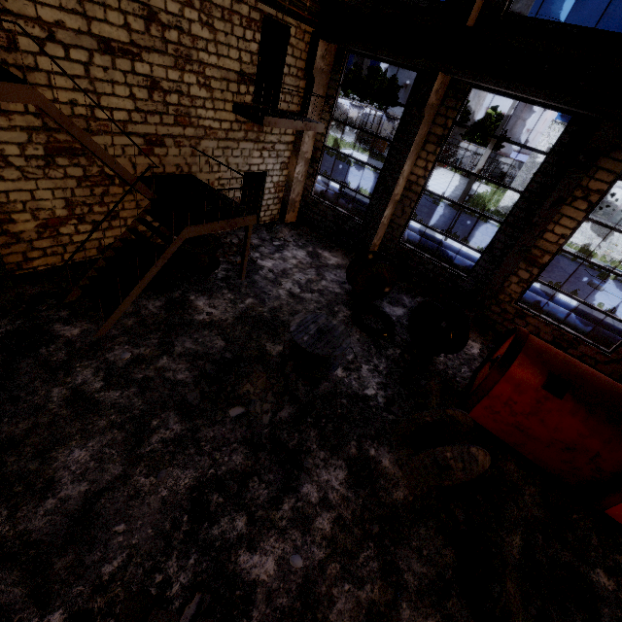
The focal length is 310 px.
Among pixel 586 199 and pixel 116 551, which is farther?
pixel 586 199

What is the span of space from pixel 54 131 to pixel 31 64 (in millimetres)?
1158

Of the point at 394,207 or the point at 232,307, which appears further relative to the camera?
the point at 394,207

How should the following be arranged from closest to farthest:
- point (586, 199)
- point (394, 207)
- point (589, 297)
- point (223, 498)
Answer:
point (223, 498)
point (586, 199)
point (394, 207)
point (589, 297)

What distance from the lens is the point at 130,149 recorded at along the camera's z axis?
8.04 metres

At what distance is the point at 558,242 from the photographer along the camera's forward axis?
29.7 ft

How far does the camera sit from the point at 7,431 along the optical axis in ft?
16.3

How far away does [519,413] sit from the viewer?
22.5 feet

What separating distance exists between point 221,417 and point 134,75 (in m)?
8.02

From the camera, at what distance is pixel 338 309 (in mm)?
9961

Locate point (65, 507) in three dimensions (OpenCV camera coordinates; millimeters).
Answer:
(-3486, 2796, 4418)

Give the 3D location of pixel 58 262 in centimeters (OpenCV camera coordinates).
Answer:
(-666, -127, 821)

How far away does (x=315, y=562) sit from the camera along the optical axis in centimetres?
463

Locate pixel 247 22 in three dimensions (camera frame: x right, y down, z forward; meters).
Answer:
(-1.75, -7.90, 8.53)

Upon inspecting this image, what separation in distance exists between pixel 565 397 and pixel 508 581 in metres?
3.58

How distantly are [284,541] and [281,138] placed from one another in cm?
1226

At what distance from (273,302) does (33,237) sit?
605cm

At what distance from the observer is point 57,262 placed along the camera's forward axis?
8195 mm

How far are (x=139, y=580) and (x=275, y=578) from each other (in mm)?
1784

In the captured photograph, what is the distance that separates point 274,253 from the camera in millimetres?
11773

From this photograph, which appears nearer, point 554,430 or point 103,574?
point 103,574

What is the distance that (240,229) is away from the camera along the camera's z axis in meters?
12.5

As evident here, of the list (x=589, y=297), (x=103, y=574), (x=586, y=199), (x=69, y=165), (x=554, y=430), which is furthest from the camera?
(x=589, y=297)
